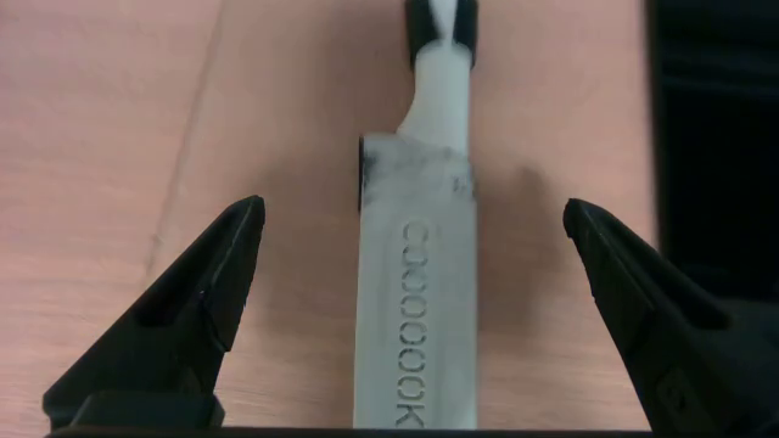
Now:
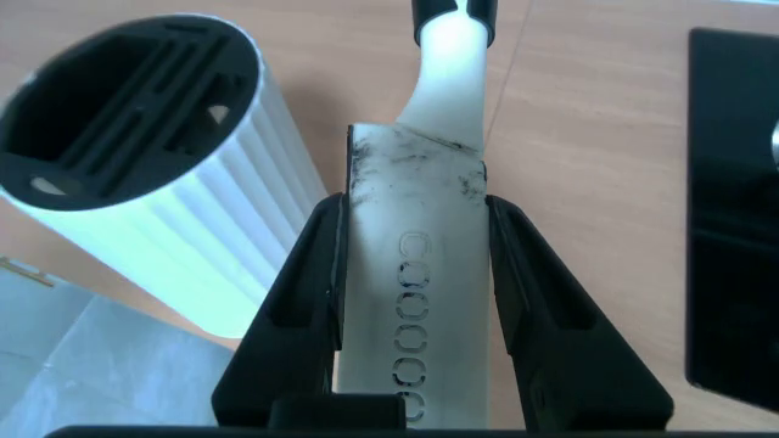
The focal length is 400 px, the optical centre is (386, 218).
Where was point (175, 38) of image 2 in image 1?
out of view
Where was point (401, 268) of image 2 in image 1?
moved
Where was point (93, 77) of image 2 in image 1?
out of view
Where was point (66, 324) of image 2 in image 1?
out of view
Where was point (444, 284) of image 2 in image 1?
moved
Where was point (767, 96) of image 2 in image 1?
out of view
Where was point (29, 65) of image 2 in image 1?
out of view
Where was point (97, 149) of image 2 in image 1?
out of view
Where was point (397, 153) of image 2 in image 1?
moved
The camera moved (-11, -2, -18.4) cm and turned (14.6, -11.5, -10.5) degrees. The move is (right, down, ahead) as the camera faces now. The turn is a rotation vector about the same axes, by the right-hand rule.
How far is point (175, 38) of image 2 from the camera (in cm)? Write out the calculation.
In image 1: out of view, so can't triangulate
Depth ≈ 23.8 cm
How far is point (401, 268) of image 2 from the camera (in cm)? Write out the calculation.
In image 1: it moved, so can't triangulate
Depth ≈ 11.4 cm
